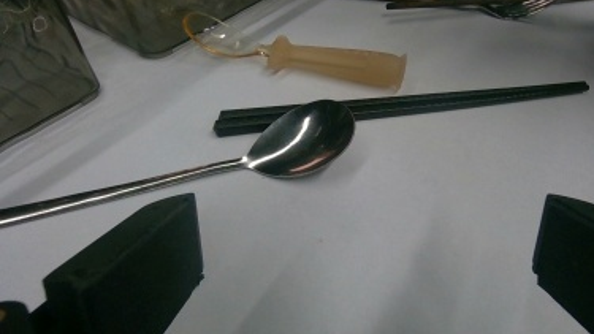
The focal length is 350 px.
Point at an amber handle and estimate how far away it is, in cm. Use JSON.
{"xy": [369, 67], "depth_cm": 19.7}
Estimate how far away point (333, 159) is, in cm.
15.5
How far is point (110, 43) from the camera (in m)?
0.202
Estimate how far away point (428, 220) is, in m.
0.153
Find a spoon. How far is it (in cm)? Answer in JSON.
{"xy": [306, 138], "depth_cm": 15.5}
